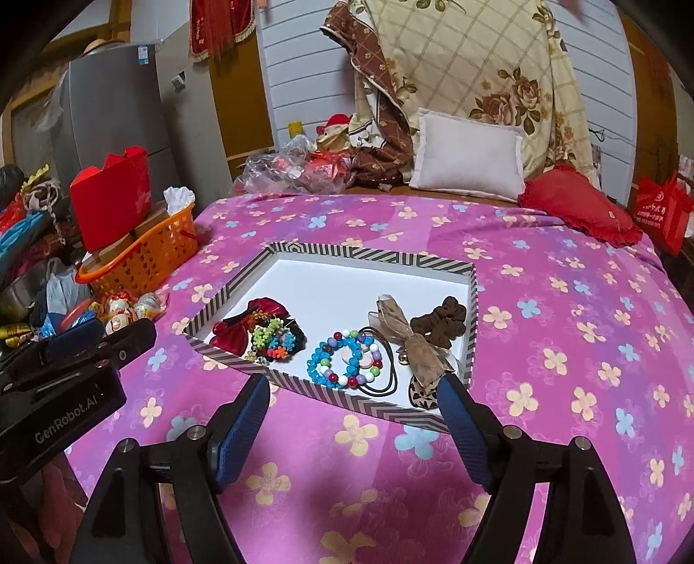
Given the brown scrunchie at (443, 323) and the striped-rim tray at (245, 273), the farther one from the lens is the striped-rim tray.
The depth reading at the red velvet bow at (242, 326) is 0.33 meters.
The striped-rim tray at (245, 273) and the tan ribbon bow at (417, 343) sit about 0.28 meters from each other.
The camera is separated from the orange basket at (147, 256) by 0.43 meters.
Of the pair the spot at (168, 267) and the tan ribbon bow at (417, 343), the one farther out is the spot at (168, 267).
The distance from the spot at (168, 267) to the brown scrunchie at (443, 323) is 0.56 meters.
